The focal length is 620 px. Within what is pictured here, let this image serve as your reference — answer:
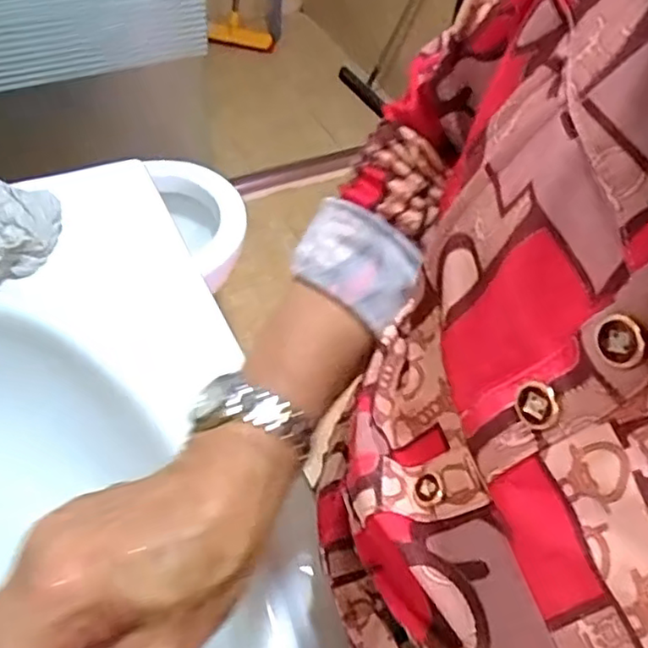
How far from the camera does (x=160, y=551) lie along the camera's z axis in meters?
0.22

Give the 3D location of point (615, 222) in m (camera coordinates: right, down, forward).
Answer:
(0.072, -0.026, 0.158)

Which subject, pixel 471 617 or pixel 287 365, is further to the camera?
pixel 287 365

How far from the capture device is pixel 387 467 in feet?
0.80

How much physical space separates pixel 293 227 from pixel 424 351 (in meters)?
1.41

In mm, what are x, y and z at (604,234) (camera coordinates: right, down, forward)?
(70, -23, 159)

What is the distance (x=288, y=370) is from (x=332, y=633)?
177 millimetres

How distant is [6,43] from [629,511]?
130.0 cm

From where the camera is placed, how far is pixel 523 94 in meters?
0.20

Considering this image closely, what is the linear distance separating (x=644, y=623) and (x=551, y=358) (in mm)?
61

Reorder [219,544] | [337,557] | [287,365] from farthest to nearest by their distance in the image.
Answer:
[337,557] → [287,365] → [219,544]

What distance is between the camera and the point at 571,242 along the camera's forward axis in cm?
16.6

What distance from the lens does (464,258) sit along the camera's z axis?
20.5 centimetres

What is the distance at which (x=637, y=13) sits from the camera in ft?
0.52

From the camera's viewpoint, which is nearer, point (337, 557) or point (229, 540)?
point (229, 540)

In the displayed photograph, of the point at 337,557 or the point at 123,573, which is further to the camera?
the point at 337,557

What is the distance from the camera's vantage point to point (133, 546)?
0.730ft

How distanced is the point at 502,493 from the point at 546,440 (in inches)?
0.88

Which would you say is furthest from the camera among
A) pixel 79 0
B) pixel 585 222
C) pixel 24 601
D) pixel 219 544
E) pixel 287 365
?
pixel 79 0

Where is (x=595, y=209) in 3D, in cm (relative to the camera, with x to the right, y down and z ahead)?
(6.9, -3.0, 16.1)

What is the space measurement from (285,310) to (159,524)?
4.13 inches

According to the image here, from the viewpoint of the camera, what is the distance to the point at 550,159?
0.558 ft

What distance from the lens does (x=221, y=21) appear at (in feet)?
6.78
